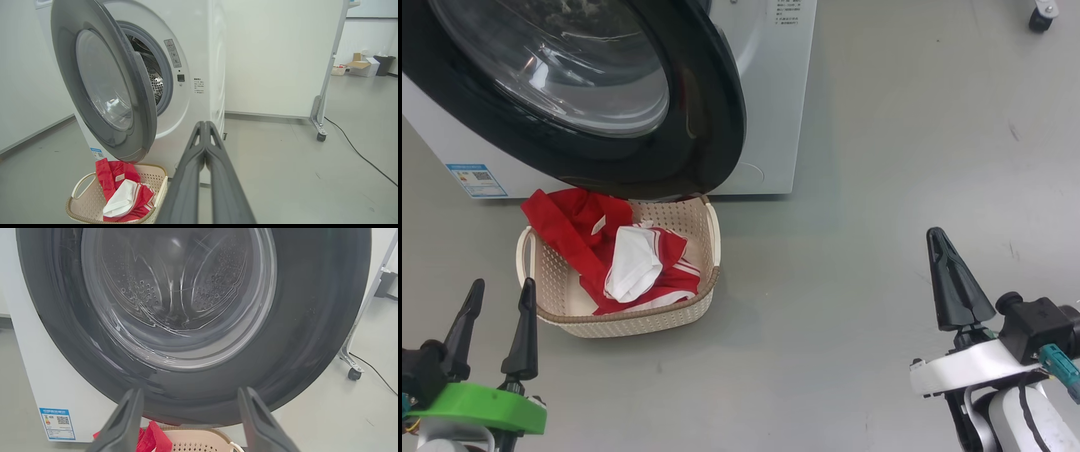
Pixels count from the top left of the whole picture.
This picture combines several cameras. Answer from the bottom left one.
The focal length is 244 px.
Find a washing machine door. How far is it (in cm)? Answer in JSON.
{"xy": [316, 302], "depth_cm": 29.5}
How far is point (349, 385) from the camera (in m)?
0.988
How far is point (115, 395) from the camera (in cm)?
43.4
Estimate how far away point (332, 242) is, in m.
0.260
